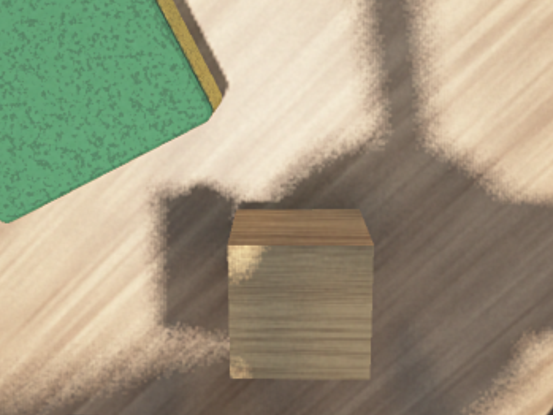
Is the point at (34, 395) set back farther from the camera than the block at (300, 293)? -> Yes
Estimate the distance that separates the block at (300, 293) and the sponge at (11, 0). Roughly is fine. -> Approx. 11 cm
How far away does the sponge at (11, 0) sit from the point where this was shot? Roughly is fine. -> Approx. 19 cm
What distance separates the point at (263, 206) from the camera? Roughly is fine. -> Approx. 24 cm
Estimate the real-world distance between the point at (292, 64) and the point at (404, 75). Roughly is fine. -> Approx. 3 cm
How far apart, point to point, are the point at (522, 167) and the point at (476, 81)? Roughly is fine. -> Approx. 3 cm
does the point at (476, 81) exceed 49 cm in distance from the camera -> No
